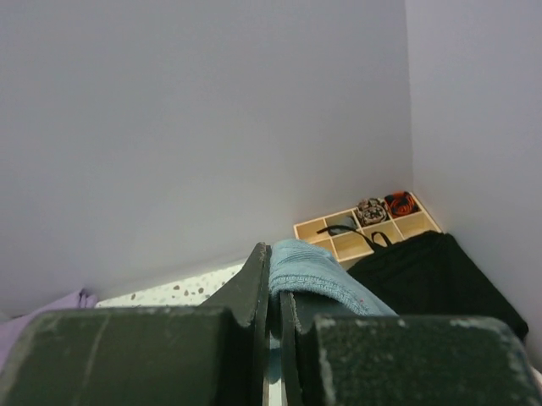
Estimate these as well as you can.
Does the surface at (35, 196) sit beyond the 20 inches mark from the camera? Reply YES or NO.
YES

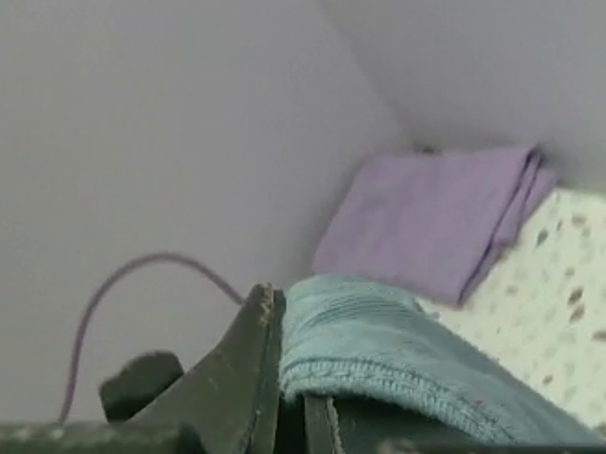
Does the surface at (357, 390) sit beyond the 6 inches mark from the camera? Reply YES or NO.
NO

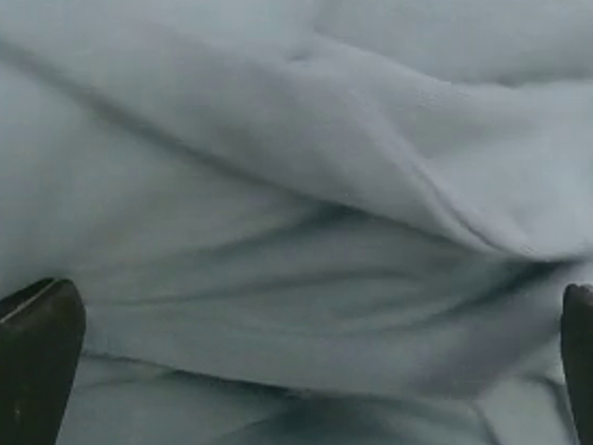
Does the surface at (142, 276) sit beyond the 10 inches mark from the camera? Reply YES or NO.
NO

